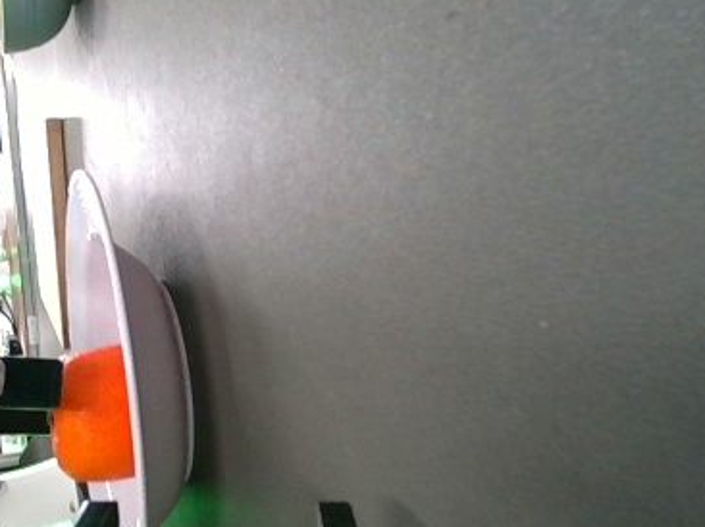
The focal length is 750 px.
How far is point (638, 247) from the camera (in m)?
0.102
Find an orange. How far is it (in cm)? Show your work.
Location: (93, 412)
Opposite edges: (85, 350), (95, 480)
Size in pixels = sqrt((95 - 85)^2 + (480 - 350)^2) = 130 px
Actual size ≈ 6.1 cm
Depth = focal length * actual size / size in pixels = 750 * 6.1 / 130 = 35.2 cm
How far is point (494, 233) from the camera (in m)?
0.130
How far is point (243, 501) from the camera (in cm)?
28.0
